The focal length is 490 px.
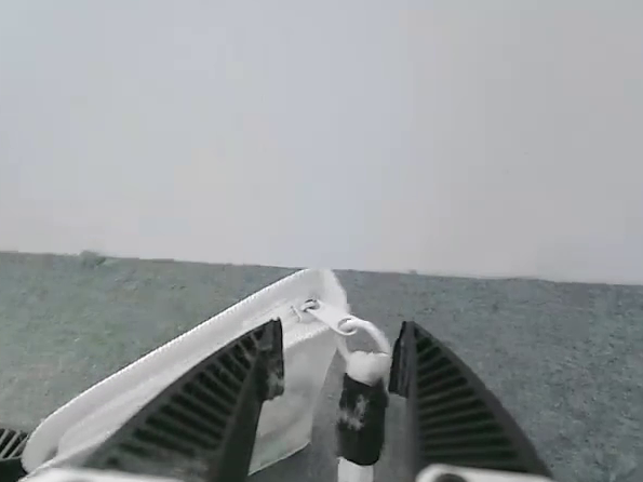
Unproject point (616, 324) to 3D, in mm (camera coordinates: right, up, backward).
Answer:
(258, -73, -429)

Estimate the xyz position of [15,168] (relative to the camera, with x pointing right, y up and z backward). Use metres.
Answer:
(-0.350, 0.084, -0.560)

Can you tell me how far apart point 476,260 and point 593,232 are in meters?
0.110

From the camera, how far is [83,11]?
1.484 ft

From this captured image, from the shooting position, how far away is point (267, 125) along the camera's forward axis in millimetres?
479

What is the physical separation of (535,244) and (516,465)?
1.440ft

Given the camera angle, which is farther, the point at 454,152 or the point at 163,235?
the point at 163,235

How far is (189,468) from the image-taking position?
0.264 ft

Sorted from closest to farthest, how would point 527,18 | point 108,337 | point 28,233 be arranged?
point 527,18 < point 108,337 < point 28,233

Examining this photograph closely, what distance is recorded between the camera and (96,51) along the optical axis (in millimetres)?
471

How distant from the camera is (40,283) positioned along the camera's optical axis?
566 millimetres

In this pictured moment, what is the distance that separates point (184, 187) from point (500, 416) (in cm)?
48.8

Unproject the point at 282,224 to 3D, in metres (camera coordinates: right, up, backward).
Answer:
(-0.043, 0.018, -0.535)

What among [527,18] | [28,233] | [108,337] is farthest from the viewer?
[28,233]

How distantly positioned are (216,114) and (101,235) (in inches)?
9.02

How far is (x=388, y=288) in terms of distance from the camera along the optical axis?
503 mm

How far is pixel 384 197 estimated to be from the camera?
0.492 m

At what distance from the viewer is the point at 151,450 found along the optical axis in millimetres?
84

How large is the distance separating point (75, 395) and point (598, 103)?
49.9 centimetres

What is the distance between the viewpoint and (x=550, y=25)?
380 millimetres

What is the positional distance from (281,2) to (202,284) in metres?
0.295

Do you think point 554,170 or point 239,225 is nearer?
point 554,170
